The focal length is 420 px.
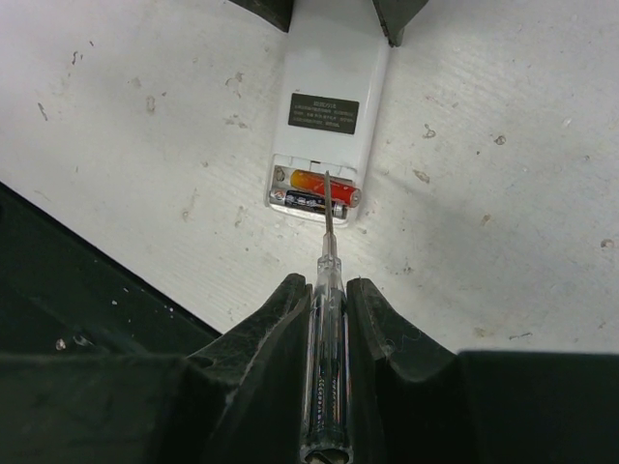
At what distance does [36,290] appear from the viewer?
324mm

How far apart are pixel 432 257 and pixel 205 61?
0.178 m

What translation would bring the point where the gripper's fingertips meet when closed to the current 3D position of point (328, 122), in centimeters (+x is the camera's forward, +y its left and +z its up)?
(7.3, -0.3, 7.6)

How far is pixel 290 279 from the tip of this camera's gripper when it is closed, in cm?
2.0

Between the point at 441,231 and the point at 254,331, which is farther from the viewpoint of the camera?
the point at 441,231

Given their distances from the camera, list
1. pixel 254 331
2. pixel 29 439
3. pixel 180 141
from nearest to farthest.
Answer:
pixel 29 439 → pixel 254 331 → pixel 180 141

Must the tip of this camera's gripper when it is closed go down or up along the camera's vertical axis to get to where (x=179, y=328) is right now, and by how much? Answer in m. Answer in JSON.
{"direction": "down", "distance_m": 0.048}

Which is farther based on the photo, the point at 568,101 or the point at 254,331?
the point at 568,101

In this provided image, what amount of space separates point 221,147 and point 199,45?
61mm

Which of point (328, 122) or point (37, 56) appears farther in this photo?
point (37, 56)

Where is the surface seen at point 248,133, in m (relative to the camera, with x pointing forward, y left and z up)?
(0.256, 0.037, 0.059)

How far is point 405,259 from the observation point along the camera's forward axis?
24.2cm

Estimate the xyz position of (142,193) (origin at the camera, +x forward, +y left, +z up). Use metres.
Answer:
(0.285, 0.110, 0.025)

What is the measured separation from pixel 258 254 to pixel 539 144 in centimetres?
17.3

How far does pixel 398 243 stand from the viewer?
0.241m

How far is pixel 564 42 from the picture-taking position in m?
0.199

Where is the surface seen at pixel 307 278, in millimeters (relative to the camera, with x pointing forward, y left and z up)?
(262, 1, -29)

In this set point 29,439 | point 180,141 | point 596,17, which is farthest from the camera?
point 180,141

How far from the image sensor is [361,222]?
24.6cm

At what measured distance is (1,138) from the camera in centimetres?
31.0

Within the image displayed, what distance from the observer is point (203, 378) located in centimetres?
3.7

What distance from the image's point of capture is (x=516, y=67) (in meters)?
0.208

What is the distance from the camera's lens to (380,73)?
8.37 inches

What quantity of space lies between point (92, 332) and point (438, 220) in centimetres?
25.8

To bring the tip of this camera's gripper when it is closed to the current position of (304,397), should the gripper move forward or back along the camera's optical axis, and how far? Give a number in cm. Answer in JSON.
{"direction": "back", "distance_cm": 4.7}

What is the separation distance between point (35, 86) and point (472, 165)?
0.952 ft

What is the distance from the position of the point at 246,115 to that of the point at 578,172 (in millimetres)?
187
